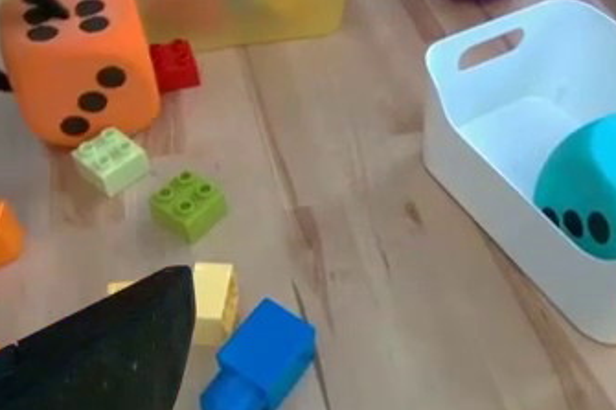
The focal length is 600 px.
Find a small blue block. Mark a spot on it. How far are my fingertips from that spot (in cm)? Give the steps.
Where the fingertips would meet: at (427, 297), depth ≈ 10.9 cm
Small blue block: at (267, 353), depth ≈ 27.9 cm
Forward = object depth − fingertip depth = 27.9 − 10.9 = 17.0 cm
Right of the fingertips ≈ -5.8 cm
Down from the fingertips ≈ 5.5 cm
Distance = √(forward² + right² + down²) = √(17.0² + (-5.8)² + 5.5²) = 18.8 cm
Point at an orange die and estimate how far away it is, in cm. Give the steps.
Location: (79, 57)
Opposite edges: (10, 78), (146, 44)
Size in the image = √((146 − 10)² + (78 − 44)²) = 140 px
True size ≈ 7.7 cm
Depth = focal length × true size / size in the image = 600 × 7.7 / 140 = 33.0 cm
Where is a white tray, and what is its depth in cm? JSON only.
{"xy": [581, 72], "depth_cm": 42.2}
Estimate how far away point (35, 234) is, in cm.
34.8
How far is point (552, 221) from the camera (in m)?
0.309
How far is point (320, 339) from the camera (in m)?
0.319
